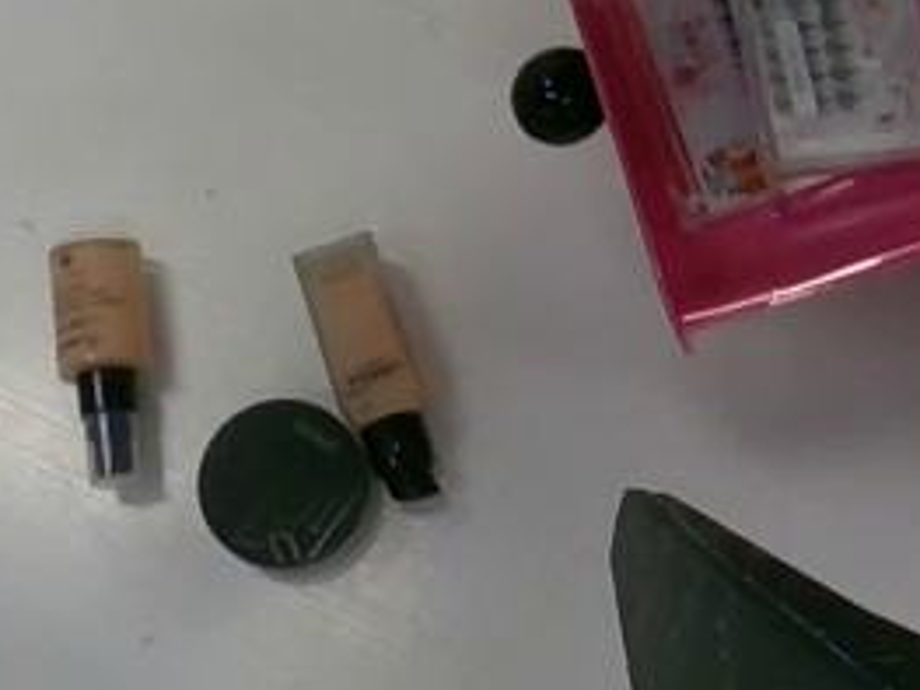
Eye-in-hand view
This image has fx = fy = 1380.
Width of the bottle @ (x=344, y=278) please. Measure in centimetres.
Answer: Approximately 3.0 centimetres.
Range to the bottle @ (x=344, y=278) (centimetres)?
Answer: The bottle @ (x=344, y=278) sits about 50.9 centimetres away.
